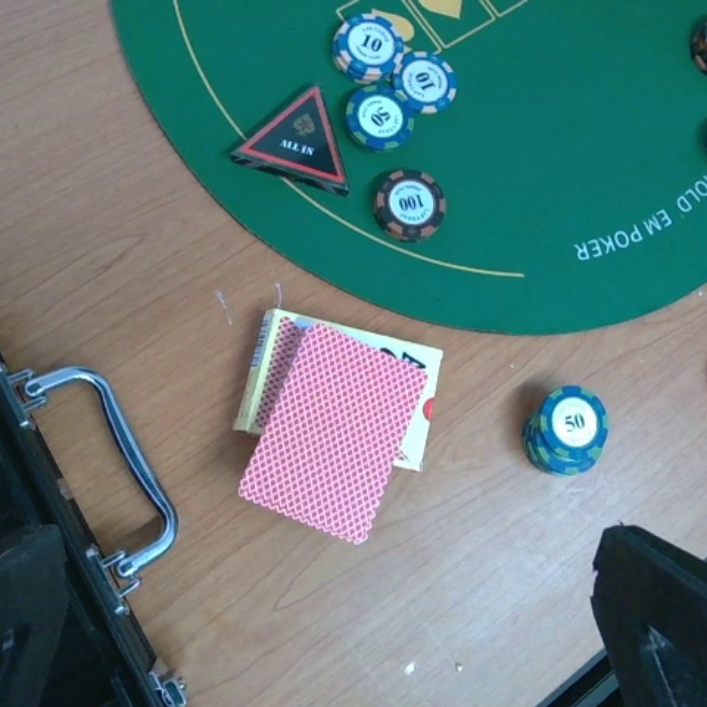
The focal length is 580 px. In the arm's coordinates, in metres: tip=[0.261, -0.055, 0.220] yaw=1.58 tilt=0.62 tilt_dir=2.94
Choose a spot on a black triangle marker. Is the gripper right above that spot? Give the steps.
Black triangle marker: pixel (296, 148)
Where the gripper would land: (274, 496)
Gap right in the picture ≈ 0.011 m
Gap up in the picture ≈ 0.187 m
Picture right, in the arm's axes = (cos(yaw), sin(yaw)) = (cos(1.58), sin(1.58)) = (-0.009, 1.000)
Picture up, in the arm's axes = (-sin(yaw), cos(yaw)) = (-1.000, -0.009)
Move = gap right × picture right + gap up × picture up = 0.011 × (-0.009, 1.000) + 0.187 × (-1.000, -0.009) = (-0.187, 0.009) m
Goal = tip + move = (0.261, -0.055) + (-0.187, 0.009) = (0.074, -0.046) m
Length of the move = √((-0.187)² + 0.009²) = 0.187 m
Lined up (within 0.02 m)? 0.187 ≥ 0.02, so no
